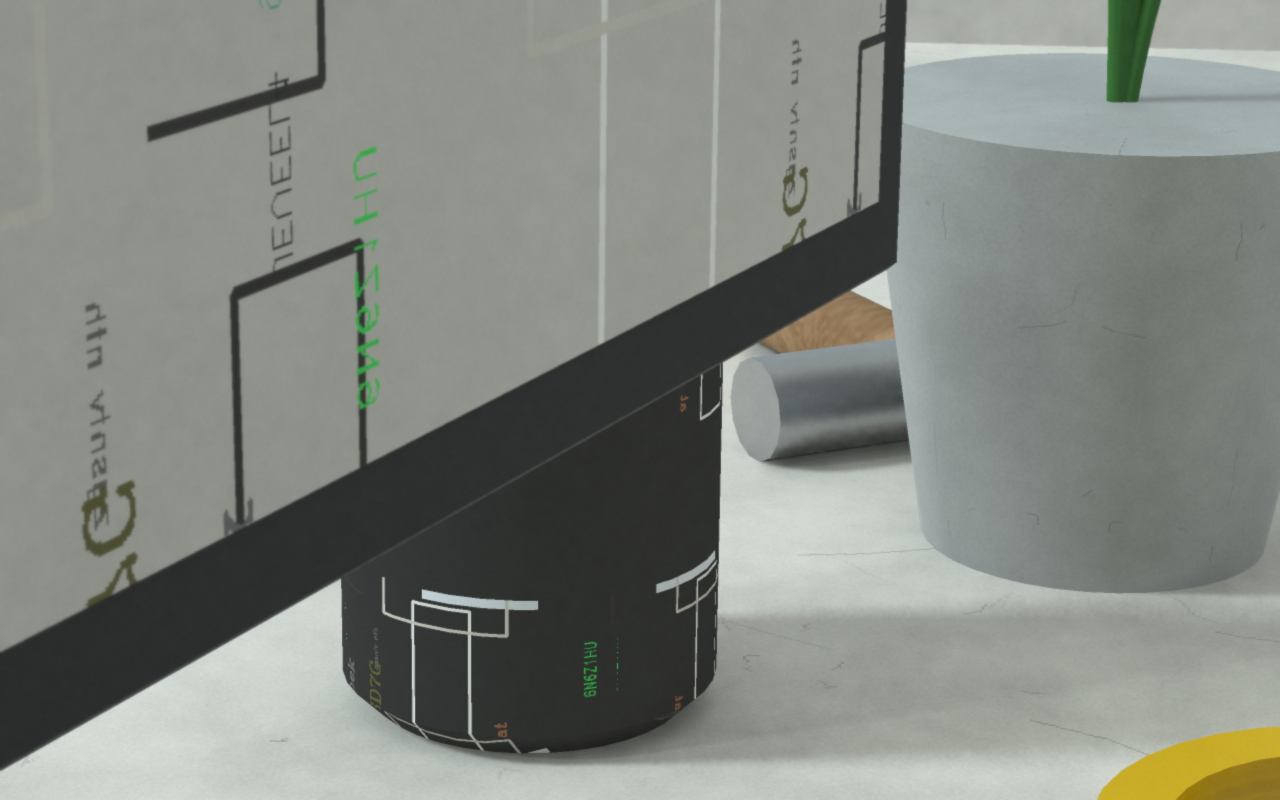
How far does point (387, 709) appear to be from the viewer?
600 millimetres

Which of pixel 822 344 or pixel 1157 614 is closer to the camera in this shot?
pixel 1157 614

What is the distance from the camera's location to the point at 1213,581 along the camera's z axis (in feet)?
2.277

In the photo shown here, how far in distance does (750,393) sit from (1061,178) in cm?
15.0

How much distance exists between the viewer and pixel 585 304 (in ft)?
1.152

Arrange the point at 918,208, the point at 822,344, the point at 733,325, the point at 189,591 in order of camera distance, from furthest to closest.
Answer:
the point at 822,344 → the point at 918,208 → the point at 733,325 → the point at 189,591

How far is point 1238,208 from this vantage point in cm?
64.8

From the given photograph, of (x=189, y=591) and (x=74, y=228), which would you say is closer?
(x=74, y=228)

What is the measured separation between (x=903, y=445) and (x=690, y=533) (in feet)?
0.664

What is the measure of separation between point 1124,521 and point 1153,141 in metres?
0.087

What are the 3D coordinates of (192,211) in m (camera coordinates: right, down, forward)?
(-0.041, -0.017, 0.278)

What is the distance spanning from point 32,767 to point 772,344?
0.323m

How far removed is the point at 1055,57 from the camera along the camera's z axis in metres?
0.745

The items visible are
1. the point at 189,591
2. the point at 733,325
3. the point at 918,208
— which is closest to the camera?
the point at 189,591

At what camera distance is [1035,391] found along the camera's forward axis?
0.670 m

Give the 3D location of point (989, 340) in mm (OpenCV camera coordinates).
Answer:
(78, -13, 671)

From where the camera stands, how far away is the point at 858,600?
2.233ft

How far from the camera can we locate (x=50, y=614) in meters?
0.268

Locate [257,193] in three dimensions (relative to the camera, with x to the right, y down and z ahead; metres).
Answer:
(-0.036, -0.020, 0.287)

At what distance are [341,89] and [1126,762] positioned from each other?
0.341 meters

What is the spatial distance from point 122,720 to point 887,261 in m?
0.240

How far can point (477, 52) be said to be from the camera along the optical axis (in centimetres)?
32.0

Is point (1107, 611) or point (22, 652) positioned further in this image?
point (1107, 611)
